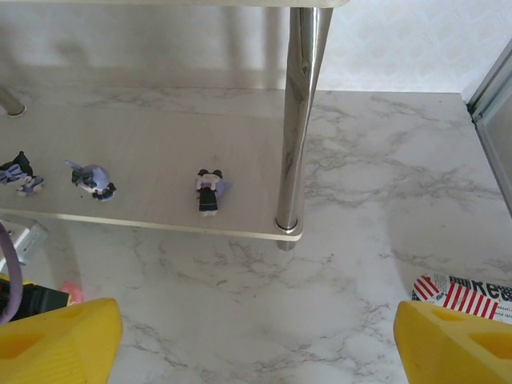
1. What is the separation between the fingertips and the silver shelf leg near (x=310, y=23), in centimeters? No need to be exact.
approximately 16 centimeters
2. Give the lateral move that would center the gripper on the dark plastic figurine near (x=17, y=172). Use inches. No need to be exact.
12 inches to the left
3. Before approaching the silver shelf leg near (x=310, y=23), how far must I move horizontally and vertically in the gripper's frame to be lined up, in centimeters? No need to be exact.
3 centimeters to the right, 9 centimeters up
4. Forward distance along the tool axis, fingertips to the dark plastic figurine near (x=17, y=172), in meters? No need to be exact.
approximately 0.30 meters
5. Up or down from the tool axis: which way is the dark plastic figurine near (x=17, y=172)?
down
